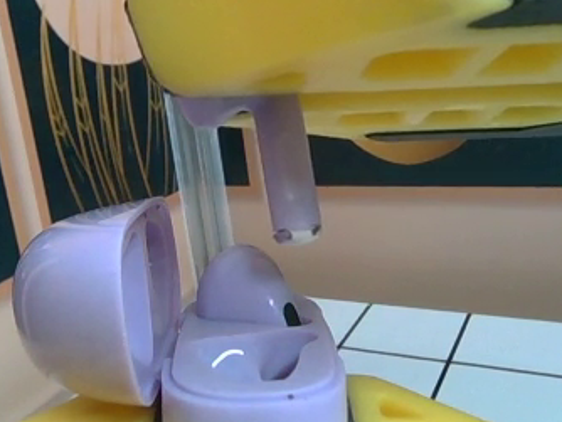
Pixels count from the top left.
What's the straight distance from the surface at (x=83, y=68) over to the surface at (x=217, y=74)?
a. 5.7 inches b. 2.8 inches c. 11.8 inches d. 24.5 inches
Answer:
d. 24.5 inches
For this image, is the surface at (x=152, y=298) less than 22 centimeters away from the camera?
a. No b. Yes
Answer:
b. Yes
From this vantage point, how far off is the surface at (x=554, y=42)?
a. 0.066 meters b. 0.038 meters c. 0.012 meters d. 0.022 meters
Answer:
a. 0.066 meters
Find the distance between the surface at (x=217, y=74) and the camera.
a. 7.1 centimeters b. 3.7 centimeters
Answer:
a. 7.1 centimeters
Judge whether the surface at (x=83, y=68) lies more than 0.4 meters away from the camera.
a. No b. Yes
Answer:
b. Yes
